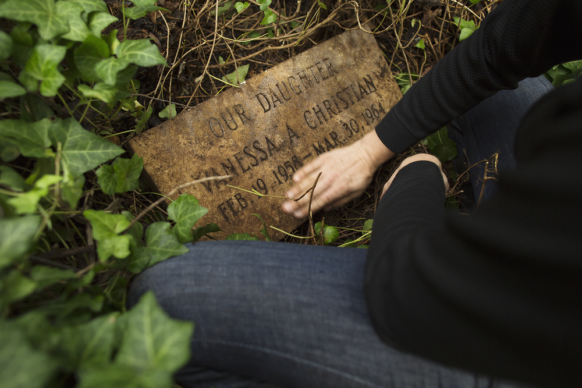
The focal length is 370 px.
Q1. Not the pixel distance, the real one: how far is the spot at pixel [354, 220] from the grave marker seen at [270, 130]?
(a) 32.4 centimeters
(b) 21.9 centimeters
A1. (b)

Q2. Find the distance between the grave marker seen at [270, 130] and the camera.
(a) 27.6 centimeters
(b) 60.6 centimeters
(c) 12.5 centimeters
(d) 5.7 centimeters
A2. (b)

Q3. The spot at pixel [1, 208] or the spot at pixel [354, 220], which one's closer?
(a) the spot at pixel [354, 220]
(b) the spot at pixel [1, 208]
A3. (b)

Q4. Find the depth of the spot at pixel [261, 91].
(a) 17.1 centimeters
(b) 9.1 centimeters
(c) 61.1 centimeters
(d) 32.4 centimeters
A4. (c)

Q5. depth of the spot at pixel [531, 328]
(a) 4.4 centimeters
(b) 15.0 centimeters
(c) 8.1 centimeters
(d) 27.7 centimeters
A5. (d)

